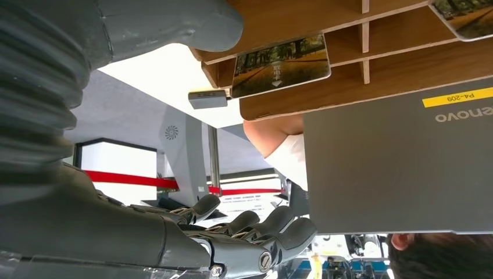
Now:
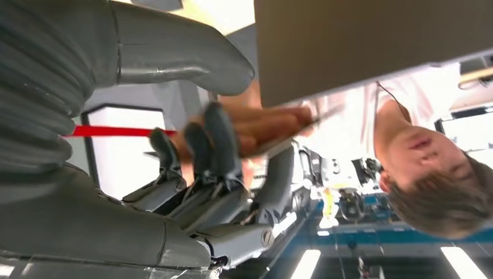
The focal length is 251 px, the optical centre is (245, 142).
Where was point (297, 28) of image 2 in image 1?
[343, 171]
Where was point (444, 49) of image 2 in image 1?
[460, 221]
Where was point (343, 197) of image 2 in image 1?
[331, 266]
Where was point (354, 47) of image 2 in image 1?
[390, 200]
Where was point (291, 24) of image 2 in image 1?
[338, 166]
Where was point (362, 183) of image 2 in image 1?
[351, 253]
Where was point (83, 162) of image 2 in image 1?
hidden
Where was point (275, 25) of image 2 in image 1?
[325, 163]
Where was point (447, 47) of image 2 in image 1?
[462, 221]
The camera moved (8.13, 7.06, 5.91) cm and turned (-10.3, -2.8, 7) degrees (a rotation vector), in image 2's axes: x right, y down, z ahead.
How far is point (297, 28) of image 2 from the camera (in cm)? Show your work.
Same point in image 1: (343, 171)
Lens distortion: small
Corrected for the turn = (343, 171) rotated by (10.3, 2.8, -7) degrees = (357, 113)
Shift in y = 113 - 28 = 85 px
Pixels from centre = 113 - 142 = -29 px
Depth = (focal length · move down - pixels from centre · move ahead) / shift = (251 · 7.06 - (-29) · 5.91) / 85 = (1772.06 - (-171.39)) / 85 = 1943.45 / 85 = 22.9 cm
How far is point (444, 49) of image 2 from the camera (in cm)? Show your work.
Same point in image 1: (460, 221)
Lens distortion: small
Corrected for the turn = (460, 221) rotated by (10.3, 2.8, -7) degrees = (481, 149)
Shift in y = 149 - 49 = 100 px
Pixels from centre = 149 - 142 = 7 px
Depth = (focal length · move down - pixels from centre · move ahead) / shift = (251 · 7.06 - 7 · 5.91) / 100 = (1772.06 - 41.37) / 100 = 1730.69 / 100 = 17.3 cm
